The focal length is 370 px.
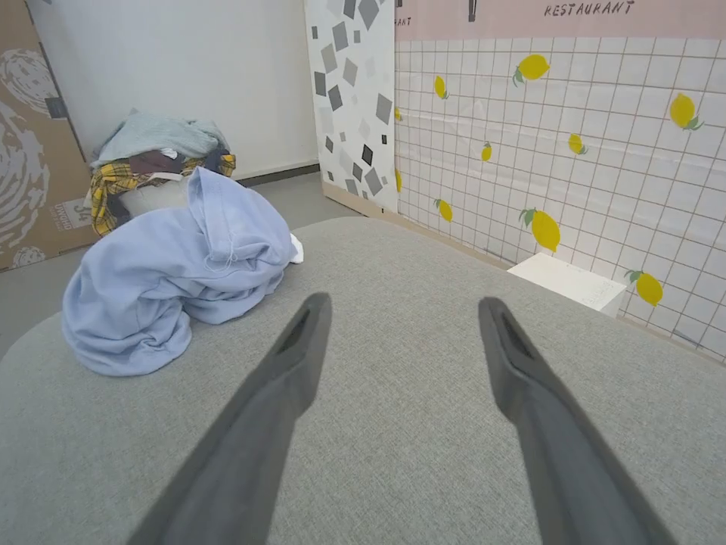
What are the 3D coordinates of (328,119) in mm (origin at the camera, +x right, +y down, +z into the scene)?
(-140, -633, 1548)

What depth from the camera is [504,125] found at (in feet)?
2.960

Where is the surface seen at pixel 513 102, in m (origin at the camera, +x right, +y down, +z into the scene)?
(0.361, -0.409, 0.861)

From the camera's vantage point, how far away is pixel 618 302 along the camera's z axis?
78.5cm

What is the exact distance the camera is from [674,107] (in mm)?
610

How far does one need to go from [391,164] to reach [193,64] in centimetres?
104.2

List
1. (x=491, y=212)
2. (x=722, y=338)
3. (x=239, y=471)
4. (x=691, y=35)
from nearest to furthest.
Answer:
(x=239, y=471)
(x=691, y=35)
(x=722, y=338)
(x=491, y=212)

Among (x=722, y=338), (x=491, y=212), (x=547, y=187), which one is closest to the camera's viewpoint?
(x=722, y=338)

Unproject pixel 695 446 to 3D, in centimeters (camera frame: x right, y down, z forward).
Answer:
(22.1, 11.6, 22.5)

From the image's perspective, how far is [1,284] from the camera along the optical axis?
1356 mm

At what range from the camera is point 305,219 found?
1.595 meters

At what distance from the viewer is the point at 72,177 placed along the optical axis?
1404 millimetres

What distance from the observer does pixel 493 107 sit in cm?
91.1

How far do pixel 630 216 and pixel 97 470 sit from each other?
91.5 cm

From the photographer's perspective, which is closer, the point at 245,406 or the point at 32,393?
the point at 245,406

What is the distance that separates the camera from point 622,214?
74.3 cm

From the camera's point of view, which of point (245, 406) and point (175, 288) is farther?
point (175, 288)

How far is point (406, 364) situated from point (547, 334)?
13.7 cm

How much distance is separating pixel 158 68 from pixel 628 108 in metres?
1.731

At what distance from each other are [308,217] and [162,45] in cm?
92.4

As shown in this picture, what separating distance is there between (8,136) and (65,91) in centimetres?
31.8

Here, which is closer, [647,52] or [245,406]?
[245,406]

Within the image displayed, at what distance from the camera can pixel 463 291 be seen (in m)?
0.406
